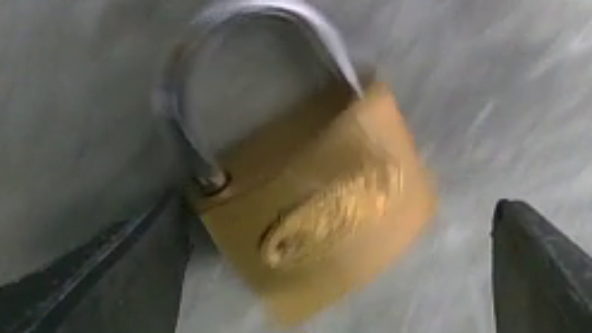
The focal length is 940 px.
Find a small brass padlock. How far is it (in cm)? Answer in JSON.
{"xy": [319, 197], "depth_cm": 14.8}
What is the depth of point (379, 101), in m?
0.152
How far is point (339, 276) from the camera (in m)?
0.157
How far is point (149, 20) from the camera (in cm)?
13.8
